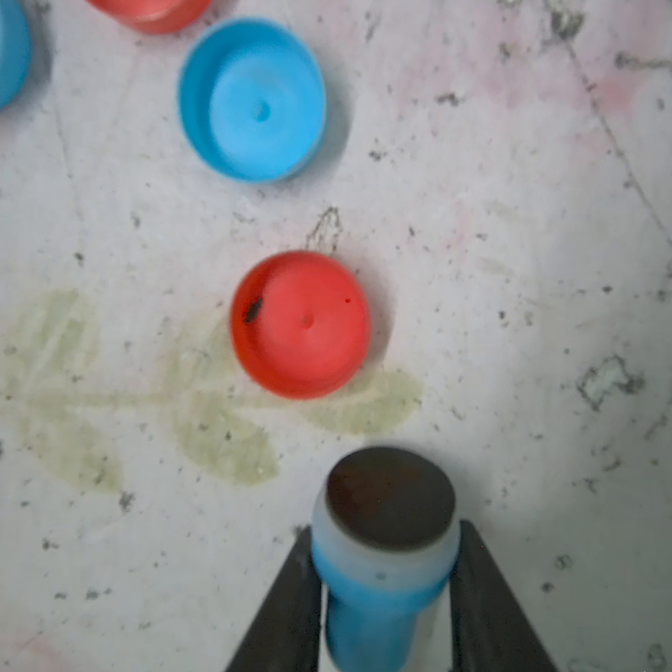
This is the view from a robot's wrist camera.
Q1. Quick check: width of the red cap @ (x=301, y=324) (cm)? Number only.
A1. 2.7

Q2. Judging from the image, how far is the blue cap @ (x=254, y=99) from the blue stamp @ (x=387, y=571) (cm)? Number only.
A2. 8.0

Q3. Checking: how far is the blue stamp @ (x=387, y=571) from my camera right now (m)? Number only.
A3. 0.075

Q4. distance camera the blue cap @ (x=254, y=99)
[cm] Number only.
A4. 8.8

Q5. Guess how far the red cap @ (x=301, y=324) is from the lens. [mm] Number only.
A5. 93

